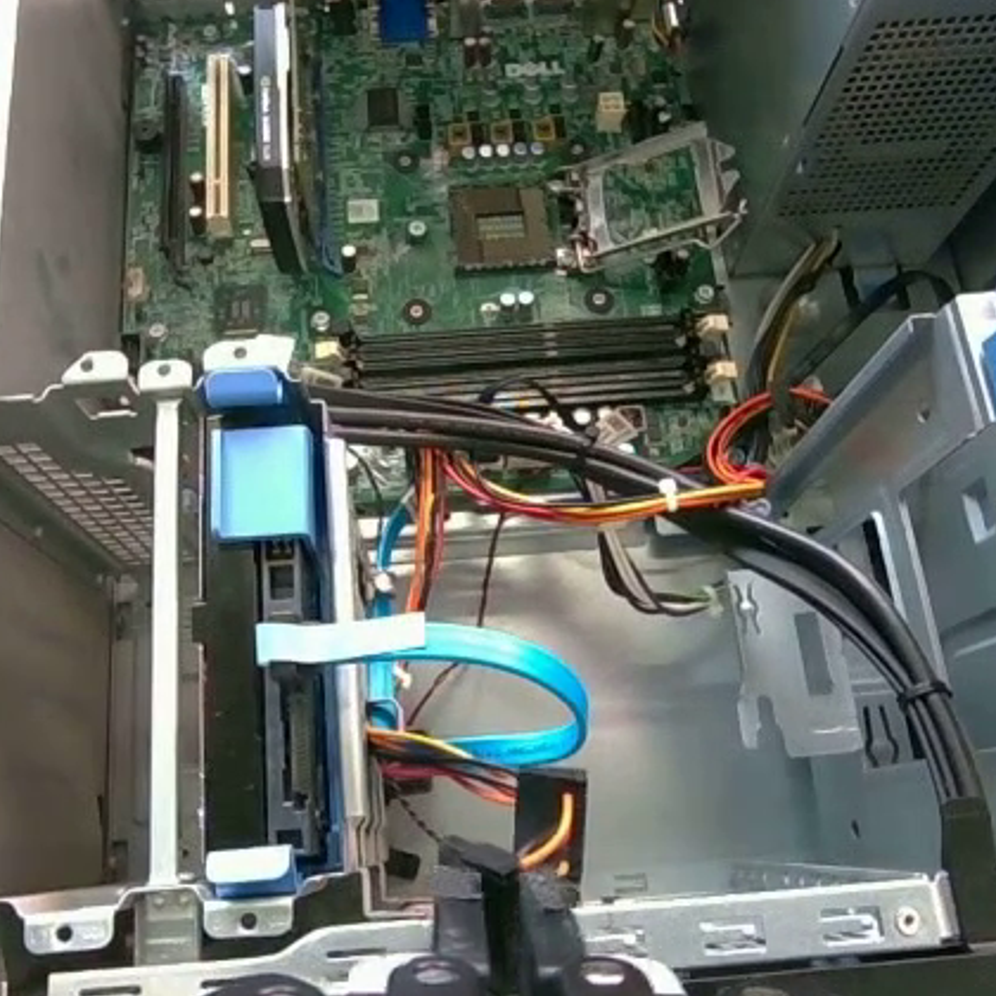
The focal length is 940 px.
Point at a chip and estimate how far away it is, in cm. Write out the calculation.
Position in the image: (499, 224)
Endpoints: (451, 228), (548, 228)
Apparent size = 548 - 451 = 97 px
Actual size ≈ 4.1 cm
Depth = focal length * actual size / apparent size = 940 * 4.1 / 97 = 39.7 cm
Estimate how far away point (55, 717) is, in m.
0.294
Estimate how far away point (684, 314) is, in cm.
36.8
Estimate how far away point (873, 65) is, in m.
0.290
